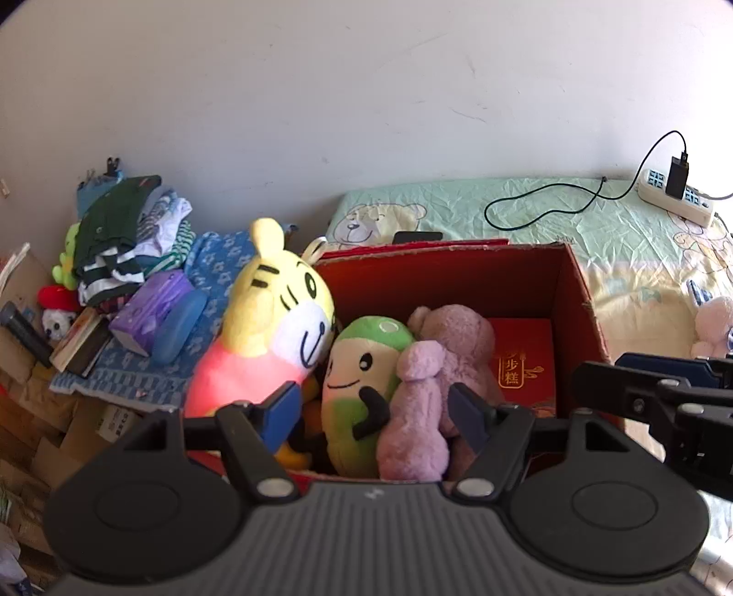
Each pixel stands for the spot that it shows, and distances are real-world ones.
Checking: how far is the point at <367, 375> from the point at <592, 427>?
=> Around 0.172 m
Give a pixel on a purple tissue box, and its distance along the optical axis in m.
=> <151, 312>, 0.466 m
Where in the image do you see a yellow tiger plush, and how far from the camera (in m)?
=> <280, 303>, 0.224 m
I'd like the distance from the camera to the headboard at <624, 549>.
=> I can't tell, because I don't see any headboard.
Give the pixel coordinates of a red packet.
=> <522, 358>
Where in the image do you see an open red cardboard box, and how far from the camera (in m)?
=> <587, 298>, 0.209 m
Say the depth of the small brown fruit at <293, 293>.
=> I don't see any small brown fruit in this image.
